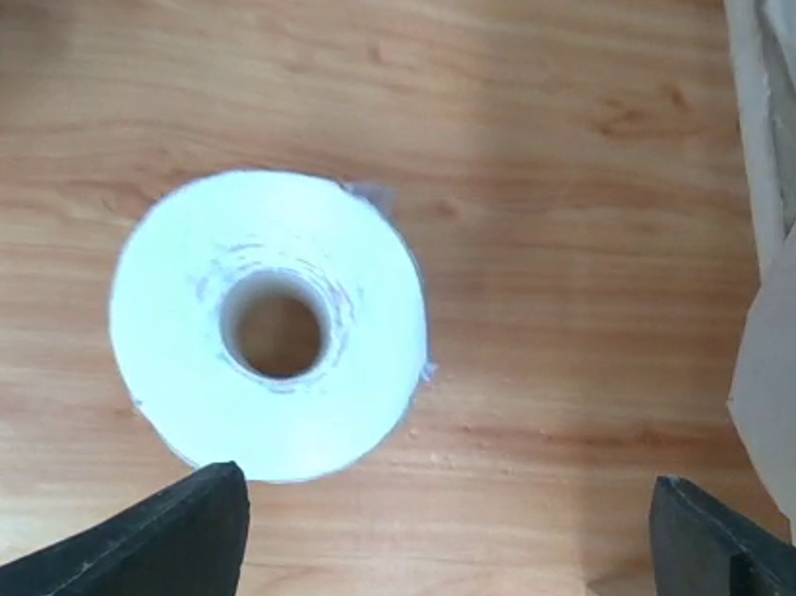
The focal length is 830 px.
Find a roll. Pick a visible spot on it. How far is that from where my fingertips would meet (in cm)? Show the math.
Where the fingertips would meet: pixel (444, 487), depth ≈ 14.9 cm
Roll: pixel (260, 246), depth ≈ 28.8 cm
Ahead = object depth - fingertip depth = 28.8 - 14.9 = 13.9 cm
Right of the fingertips ≈ -6.9 cm
Down from the fingertips ≈ -6.6 cm
Straight-line distance = sqrt(ahead^2 + right^2 + down^2) = sqrt(13.9^2 + (-6.9)^2 + (-6.6)^2) = 16.9 cm
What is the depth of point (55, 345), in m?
0.380
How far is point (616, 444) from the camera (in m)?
0.440
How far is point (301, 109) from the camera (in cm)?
40.2
